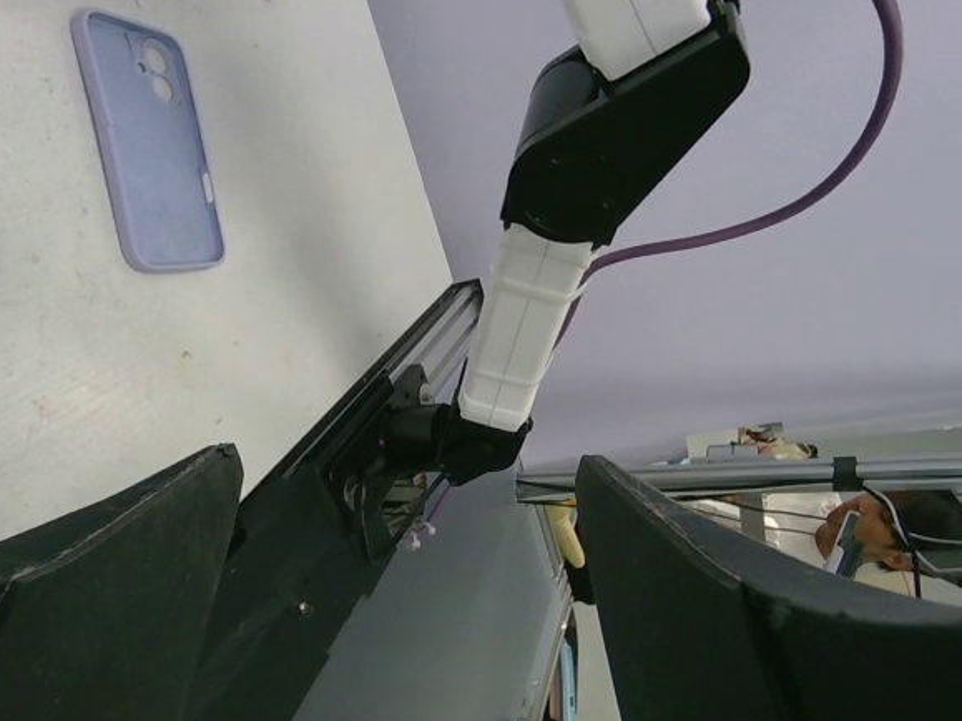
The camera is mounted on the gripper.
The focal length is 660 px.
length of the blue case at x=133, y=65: 154 millimeters
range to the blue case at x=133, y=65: 399 millimeters
